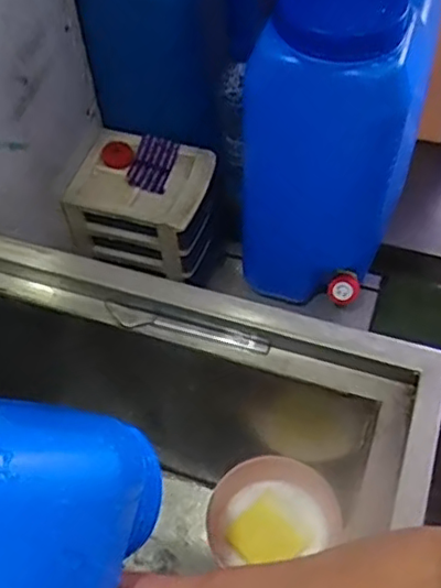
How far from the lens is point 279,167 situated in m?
0.788

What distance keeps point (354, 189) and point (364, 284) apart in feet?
0.756

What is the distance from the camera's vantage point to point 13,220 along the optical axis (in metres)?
0.773

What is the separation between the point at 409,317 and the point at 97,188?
46.9 centimetres

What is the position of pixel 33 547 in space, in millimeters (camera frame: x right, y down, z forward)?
(-117, 160, 426)

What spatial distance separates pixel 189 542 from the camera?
3.104ft

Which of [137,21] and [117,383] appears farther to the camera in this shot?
[117,383]

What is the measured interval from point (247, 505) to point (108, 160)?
0.487 m

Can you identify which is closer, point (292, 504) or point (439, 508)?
point (292, 504)

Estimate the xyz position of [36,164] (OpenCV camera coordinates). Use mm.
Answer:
(-214, -151, 802)

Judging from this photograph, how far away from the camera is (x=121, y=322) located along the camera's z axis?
67.4cm

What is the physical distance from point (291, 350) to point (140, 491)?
19.6 centimetres

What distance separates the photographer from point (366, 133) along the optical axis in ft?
2.214

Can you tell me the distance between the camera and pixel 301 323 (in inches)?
24.46

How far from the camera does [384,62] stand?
60.6 centimetres

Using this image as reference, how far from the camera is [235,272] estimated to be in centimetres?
99.8

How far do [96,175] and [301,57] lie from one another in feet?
1.208

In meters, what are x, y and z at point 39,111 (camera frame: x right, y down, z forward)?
(-0.206, -0.208, 0.782)

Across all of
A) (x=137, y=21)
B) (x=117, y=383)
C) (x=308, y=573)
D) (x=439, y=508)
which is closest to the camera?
(x=308, y=573)

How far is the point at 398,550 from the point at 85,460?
0.705 feet

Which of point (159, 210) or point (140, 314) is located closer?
point (140, 314)

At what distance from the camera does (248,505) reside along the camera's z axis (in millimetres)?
834

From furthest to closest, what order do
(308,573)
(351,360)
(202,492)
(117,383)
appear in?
(117,383) → (202,492) → (351,360) → (308,573)
